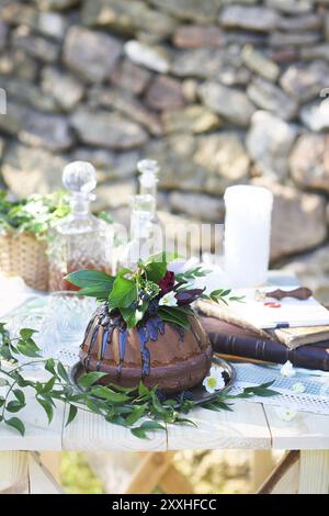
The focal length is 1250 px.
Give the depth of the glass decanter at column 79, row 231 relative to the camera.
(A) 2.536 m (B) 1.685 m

(A)

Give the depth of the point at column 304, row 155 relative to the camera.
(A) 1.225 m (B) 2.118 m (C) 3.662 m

(C)

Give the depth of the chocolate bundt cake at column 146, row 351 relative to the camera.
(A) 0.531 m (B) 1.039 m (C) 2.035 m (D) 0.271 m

(C)

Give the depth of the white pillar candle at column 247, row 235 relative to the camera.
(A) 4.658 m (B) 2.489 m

(B)

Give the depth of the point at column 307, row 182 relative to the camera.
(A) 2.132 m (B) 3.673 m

(B)

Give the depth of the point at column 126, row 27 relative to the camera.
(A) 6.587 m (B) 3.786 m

(B)

